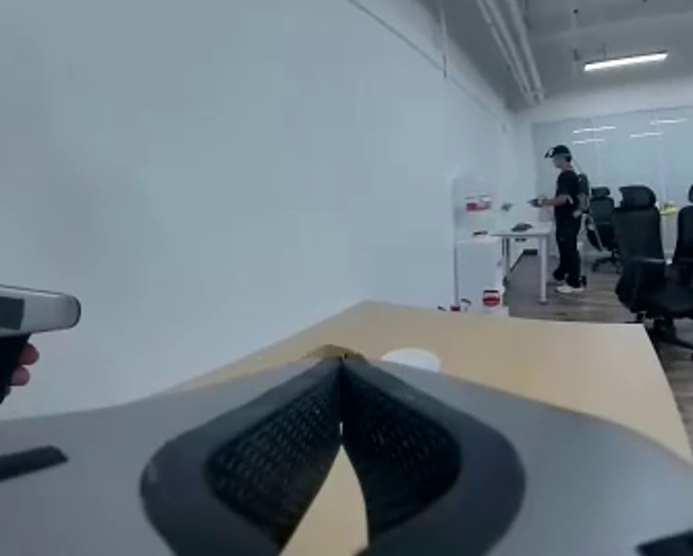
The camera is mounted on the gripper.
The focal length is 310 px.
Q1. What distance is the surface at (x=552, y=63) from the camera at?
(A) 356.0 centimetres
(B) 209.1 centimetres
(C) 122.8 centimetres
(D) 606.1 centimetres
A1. A

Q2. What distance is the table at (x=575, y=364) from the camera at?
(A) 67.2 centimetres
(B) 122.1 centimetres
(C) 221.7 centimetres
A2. A

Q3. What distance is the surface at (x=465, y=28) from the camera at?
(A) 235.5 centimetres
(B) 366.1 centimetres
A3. A

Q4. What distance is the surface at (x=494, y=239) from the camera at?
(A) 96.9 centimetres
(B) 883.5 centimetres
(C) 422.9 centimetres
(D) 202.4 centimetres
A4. D

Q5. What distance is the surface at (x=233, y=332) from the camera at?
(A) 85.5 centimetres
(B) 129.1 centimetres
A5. A

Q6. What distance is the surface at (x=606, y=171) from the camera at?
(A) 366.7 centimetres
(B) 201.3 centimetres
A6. A

